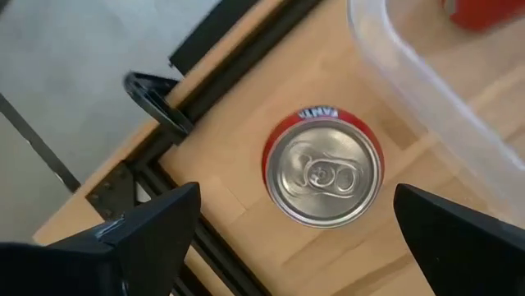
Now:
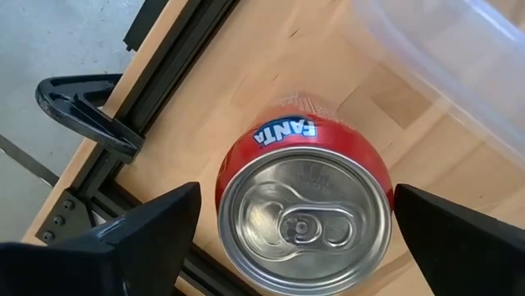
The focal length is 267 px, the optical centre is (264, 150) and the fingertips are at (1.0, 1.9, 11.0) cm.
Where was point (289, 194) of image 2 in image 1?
[315, 151]
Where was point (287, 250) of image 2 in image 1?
[310, 191]
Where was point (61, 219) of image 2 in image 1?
[110, 185]
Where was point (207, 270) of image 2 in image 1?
[220, 251]
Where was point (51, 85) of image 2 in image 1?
[134, 77]
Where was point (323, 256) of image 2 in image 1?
[334, 198]
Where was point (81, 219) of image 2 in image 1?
[127, 189]
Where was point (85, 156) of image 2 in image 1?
[144, 134]
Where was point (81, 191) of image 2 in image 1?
[133, 164]
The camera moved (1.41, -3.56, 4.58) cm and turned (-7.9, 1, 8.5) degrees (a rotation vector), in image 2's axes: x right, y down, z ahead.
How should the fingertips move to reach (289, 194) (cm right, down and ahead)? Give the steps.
Match in image 1: (315, 151)
Lens distortion: small
Corrected for the turn = (315, 151) rotated by (7.9, -1, -8.5) degrees = (308, 107)
Disparity in y = 107 - 194 = -87 px
Pixels from centre = 107 - 150 = -43 px
Depth = (focal length * move down - pixels from centre * move ahead) / disparity = (267 * (-3.56) - (-43) * 4.58) / (-87) = (-950.52 - (-196.94)) / (-87) = -753.58 / (-87) = 8.7 cm
Right of the camera = (x - centre x) * depth / focal length = (289 - 264) * 8.7 / 267 = 0.8 cm
Down from the camera = (y - centre y) * depth / focal length = (194 - 150) * 8.7 / 267 = 1.4 cm
From the fingertips = (right, down, depth) - fingertips = (0.8, 1.4, 8.7) - (1.0, 1.9, 11.0) = (-0.2, -0.5, -2.3) cm
If I closed now, would that point be between the fingertips? maybe
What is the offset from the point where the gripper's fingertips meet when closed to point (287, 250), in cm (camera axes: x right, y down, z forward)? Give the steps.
Match in image 1: (310, 191)
Lens distortion: small
Corrected for the turn = (310, 191) rotated by (7.9, -1, -8.5) degrees = (308, 147)
Disparity in y = 147 - 250 = -103 px
Pixels from centre = 147 - 150 = -3 px
Depth = (focal length * move down - pixels from centre * move ahead) / disparity = (267 * (-3.56) - (-3) * 4.58) / (-103) = (-950.52 - (-13.74)) / (-103) = -936.78 / (-103) = 9.1 cm
Right of the camera = (x - centre x) * depth / focal length = (287 - 264) * 9.1 / 267 = 0.8 cm
Down from the camera = (y - centre y) * depth / focal length = (250 - 150) * 9.1 / 267 = 3.4 cm
From the fingertips = (right, down, depth) - fingertips = (0.8, 3.4, 9.1) - (1.0, 1.9, 11.0) = (-0.2, 1.5, -1.9) cm
If I closed now, would that point be between the fingertips? yes
